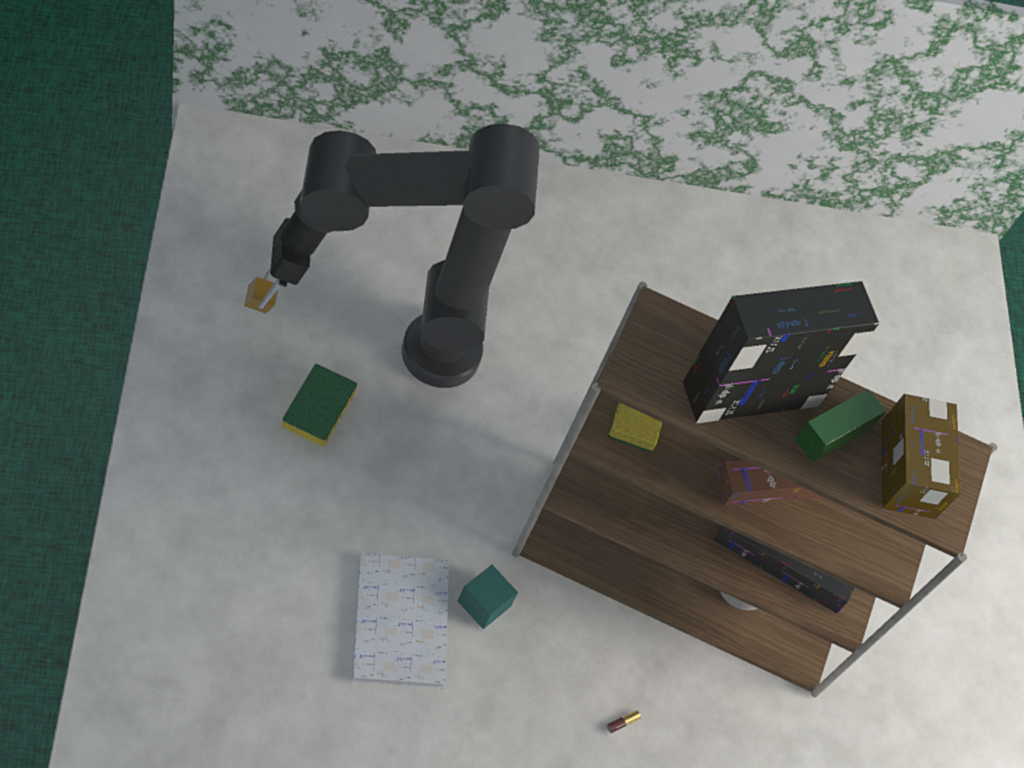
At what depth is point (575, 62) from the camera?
100.66 inches

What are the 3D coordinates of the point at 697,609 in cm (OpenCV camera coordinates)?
(27.8, 33.8, 239.7)

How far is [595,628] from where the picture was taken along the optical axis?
2360 millimetres

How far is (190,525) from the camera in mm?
2316

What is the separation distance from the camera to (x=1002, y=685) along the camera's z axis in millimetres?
2445

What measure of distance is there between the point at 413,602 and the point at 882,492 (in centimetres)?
71.0

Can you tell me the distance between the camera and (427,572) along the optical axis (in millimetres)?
2333

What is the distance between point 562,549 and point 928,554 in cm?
59.9

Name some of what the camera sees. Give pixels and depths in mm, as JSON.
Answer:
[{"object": "battery", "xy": [624, 721], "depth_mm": 2282}, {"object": "cube", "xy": [487, 596], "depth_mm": 2290}]

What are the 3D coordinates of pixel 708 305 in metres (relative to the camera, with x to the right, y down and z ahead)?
(0.331, -0.132, 2.693)

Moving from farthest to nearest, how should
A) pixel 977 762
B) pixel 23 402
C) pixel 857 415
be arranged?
pixel 23 402 → pixel 977 762 → pixel 857 415

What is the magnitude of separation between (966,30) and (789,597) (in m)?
0.920

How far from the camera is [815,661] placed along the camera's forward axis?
2393mm

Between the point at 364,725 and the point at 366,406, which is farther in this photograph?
the point at 366,406

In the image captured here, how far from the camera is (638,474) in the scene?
2.107m

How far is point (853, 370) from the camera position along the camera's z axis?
8.809ft

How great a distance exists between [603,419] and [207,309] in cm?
71.8

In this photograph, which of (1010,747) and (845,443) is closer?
(845,443)
